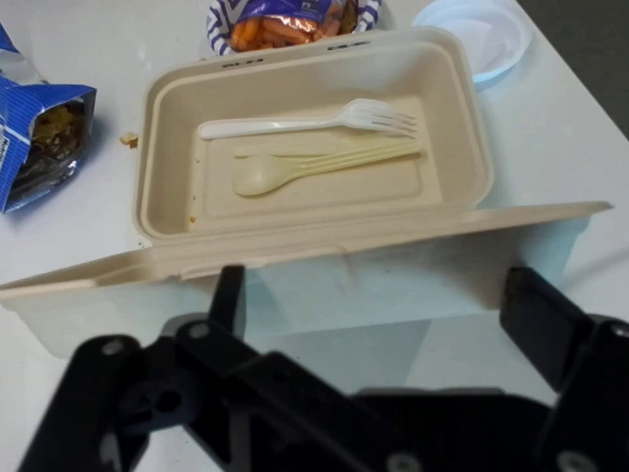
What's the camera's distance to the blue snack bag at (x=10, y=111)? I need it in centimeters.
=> Maybe 37.9 cm.
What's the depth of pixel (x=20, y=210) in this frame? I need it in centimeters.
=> Roughly 41.2 cm from the viewpoint.
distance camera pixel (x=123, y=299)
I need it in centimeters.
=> Estimated at 16.0 cm.
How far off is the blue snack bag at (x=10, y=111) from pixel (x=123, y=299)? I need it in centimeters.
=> About 31.2 cm, straight-line.
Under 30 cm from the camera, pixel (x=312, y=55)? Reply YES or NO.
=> NO
